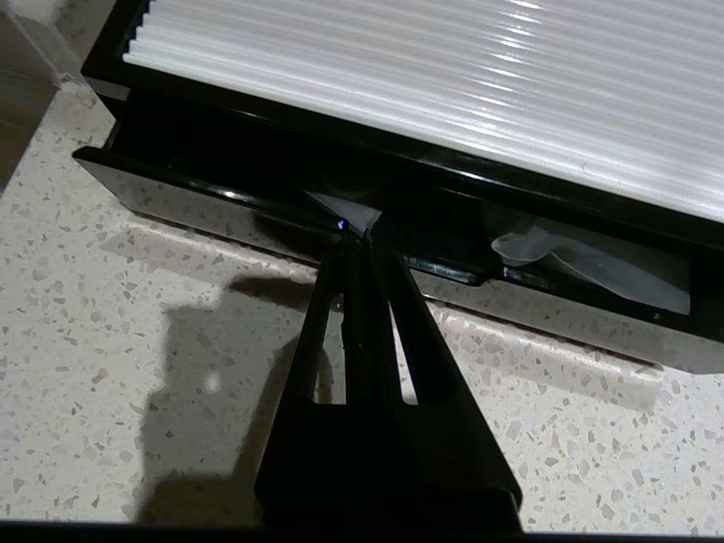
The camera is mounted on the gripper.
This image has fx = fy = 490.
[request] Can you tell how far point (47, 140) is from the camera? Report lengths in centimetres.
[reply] 19.8 centimetres
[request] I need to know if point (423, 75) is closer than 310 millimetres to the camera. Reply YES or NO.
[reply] YES
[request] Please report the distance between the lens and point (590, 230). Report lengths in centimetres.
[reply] 13.7 centimetres
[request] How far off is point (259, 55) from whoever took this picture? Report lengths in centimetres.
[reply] 13.8 centimetres
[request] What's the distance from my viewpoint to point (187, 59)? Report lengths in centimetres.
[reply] 13.6 centimetres
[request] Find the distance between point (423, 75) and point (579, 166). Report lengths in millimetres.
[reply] 49 millimetres
